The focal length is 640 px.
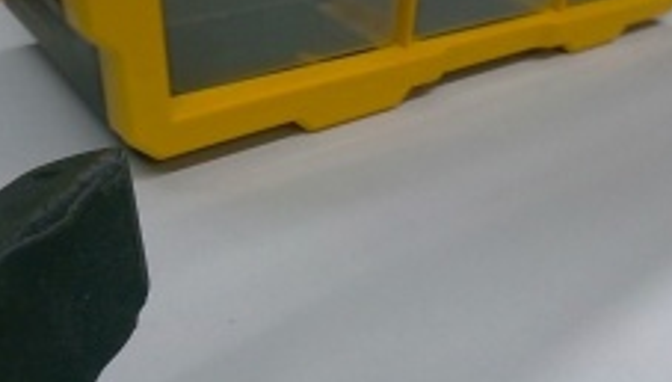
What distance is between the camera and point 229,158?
0.266 m

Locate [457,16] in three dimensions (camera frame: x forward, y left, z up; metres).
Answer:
(0.324, -0.062, 0.089)

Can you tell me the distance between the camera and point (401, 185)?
10.08 inches

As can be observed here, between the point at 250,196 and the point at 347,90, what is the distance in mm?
73

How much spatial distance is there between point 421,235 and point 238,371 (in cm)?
8.5

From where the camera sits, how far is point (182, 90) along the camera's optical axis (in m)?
0.250

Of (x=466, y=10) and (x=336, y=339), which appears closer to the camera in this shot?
(x=336, y=339)

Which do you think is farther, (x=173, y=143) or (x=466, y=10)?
(x=466, y=10)

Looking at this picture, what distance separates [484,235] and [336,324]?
71mm

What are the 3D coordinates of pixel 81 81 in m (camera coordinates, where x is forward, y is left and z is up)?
(0.272, 0.101, 0.044)

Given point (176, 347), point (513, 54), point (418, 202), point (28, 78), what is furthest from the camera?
point (513, 54)

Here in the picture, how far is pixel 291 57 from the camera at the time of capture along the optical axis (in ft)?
0.901

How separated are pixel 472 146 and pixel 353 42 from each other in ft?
0.232

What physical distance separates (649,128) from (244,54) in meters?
0.203

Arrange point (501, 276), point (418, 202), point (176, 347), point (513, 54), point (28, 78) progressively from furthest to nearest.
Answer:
point (513, 54), point (28, 78), point (418, 202), point (501, 276), point (176, 347)

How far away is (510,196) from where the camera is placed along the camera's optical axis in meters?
0.254

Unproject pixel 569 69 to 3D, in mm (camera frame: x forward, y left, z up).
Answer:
(368, -139, 72)

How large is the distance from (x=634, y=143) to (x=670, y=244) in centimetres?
8.1

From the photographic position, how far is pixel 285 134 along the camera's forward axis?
0.285m

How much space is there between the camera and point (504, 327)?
0.193m

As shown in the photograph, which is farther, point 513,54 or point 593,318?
point 513,54

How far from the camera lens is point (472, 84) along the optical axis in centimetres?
34.0

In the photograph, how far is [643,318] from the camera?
0.199 metres
